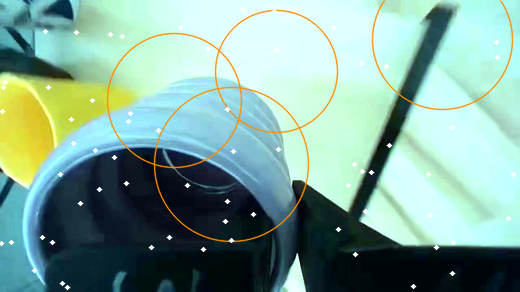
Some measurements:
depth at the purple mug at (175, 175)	152mm
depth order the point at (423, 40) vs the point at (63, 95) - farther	the point at (63, 95)
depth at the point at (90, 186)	114mm
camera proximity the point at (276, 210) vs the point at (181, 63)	the point at (276, 210)
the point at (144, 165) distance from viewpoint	143mm
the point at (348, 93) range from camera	196mm
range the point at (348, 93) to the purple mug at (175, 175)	135mm
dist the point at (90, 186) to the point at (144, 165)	32mm
